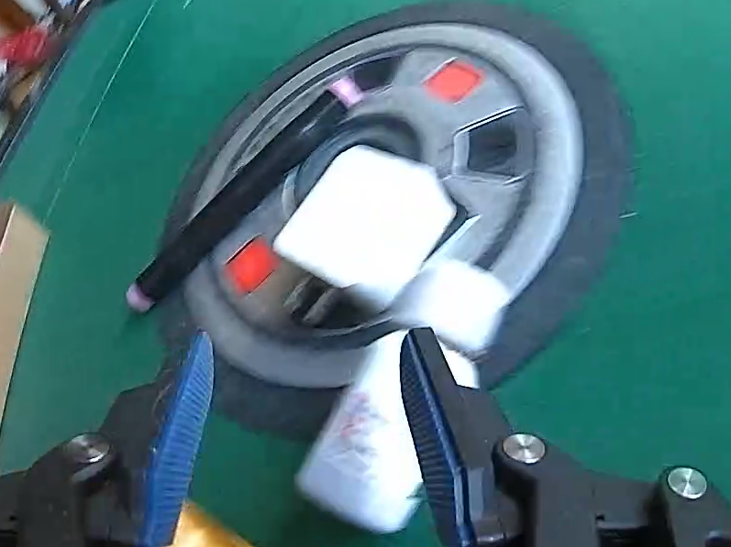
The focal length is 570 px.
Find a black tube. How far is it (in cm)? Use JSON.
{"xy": [246, 197], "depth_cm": 26.7}
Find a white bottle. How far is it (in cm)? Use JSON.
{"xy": [365, 443], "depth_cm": 13.8}
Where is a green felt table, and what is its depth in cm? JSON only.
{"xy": [723, 13], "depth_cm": 18.8}
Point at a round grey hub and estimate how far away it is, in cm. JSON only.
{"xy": [531, 95], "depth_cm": 22.2}
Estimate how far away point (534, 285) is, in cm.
17.5
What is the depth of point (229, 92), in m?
0.354
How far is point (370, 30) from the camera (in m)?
0.312
